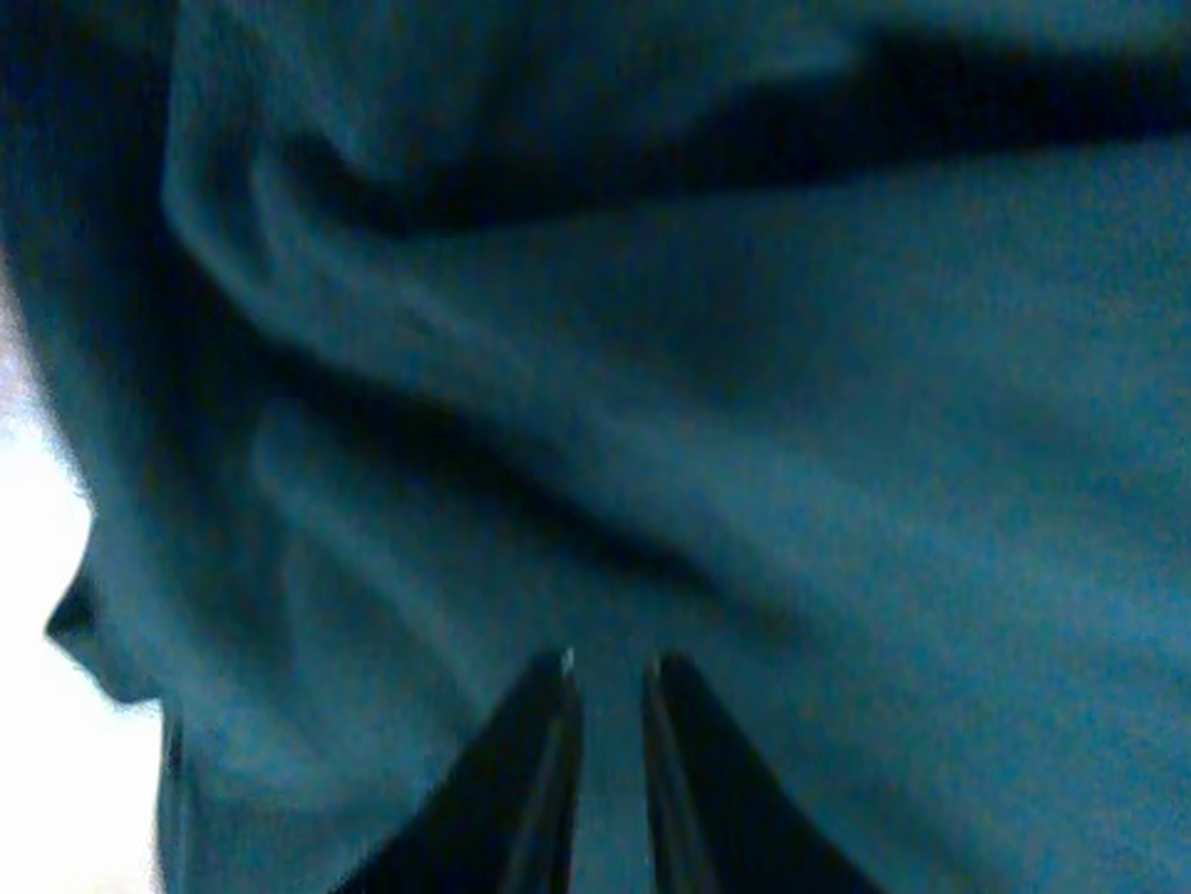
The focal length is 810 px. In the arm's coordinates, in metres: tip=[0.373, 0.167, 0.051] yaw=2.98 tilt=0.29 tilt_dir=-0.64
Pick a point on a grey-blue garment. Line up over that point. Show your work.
Grey-blue garment: at (805, 338)
Where the gripper would land: (686, 554)
Error right in the image ≈ 0.018 m
Error up in the image ≈ 0.039 m
Image right, in the arm's axes = (cos(yaw), sin(yaw)) = (cos(2.98), sin(2.98)) = (-0.987, 0.161)
Image up, in the arm's axes = (-sin(yaw), cos(yaw)) = (-0.161, -0.987)
Move = error right · image right + error up · image up = 0.018 · (-0.987, 0.161) + 0.039 · (-0.161, -0.987) = (-0.024, -0.036) m
Target = tip + move = (0.373, 0.167) + (-0.024, -0.036) = (0.349, 0.131) m
Length of the move = √((-0.024)² + (-0.036)²) = 0.043 m
Lined up before moving (within 0.02 m)? 0.043 ≥ 0.02, so no
